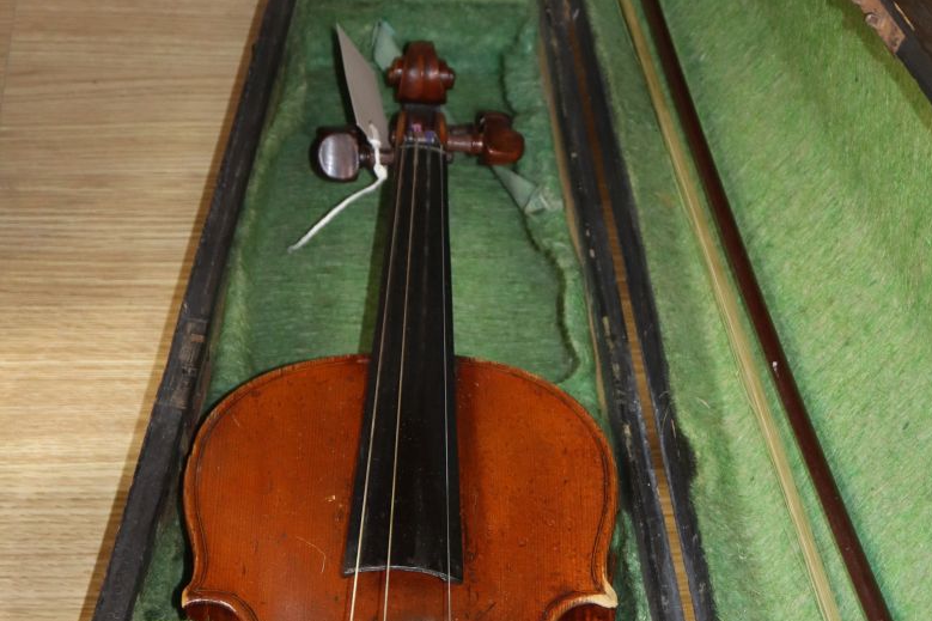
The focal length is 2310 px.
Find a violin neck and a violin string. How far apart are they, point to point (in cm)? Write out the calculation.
Violin neck: pixel (412, 385), depth ≈ 96.9 cm
Violin string: pixel (359, 519), depth ≈ 91.8 cm
Difference across the image ≈ 5.9 cm
Depth difference = 96.9 − 91.8 = 5.1 cm
Distance = √(difference across the image² + depth difference²) = √(5.9² + 5.1²) = 7.8 cm
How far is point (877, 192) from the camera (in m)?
0.99
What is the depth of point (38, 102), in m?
1.29
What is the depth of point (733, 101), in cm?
113.9
